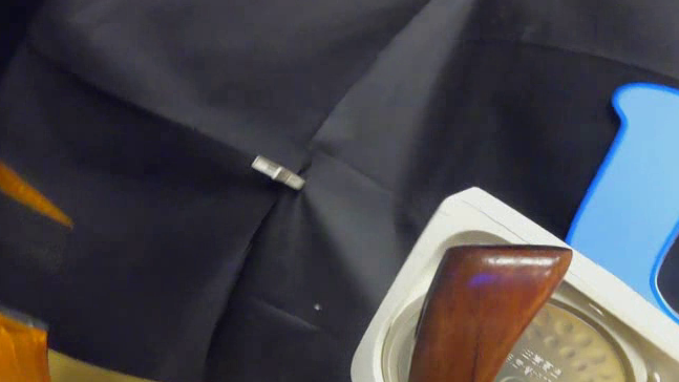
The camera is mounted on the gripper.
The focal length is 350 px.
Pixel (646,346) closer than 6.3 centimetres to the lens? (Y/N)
N.
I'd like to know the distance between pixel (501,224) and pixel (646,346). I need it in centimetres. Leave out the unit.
11.5
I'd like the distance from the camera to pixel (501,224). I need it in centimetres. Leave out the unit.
16.0
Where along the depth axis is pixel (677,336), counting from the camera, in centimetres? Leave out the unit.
8.7
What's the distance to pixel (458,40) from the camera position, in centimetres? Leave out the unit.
55.1
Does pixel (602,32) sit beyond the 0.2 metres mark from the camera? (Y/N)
Y.
